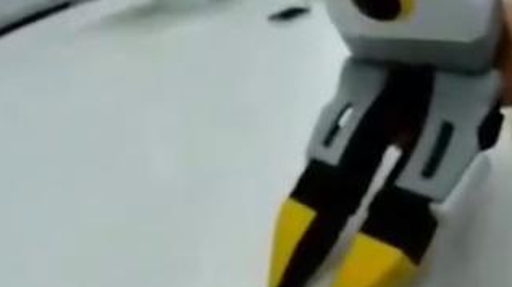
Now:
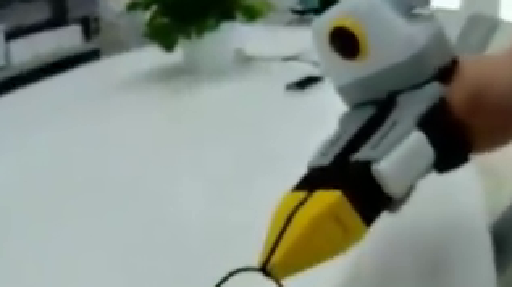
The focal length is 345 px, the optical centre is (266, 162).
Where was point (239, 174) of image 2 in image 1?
[222, 111]
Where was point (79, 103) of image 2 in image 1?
[40, 52]
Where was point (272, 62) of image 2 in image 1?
out of view
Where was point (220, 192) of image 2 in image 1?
[199, 133]
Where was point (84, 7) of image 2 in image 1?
out of view
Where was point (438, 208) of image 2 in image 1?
hidden
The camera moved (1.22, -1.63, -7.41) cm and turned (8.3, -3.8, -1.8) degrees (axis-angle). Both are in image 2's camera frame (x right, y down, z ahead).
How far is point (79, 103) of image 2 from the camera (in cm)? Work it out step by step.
Same point in image 1: (40, 52)
Lens distortion: too large to triangulate
Estimated depth ≈ 67.2 cm
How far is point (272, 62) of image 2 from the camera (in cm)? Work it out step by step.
Same point in image 1: out of view, so can't triangulate
Estimated depth ≈ 92.9 cm
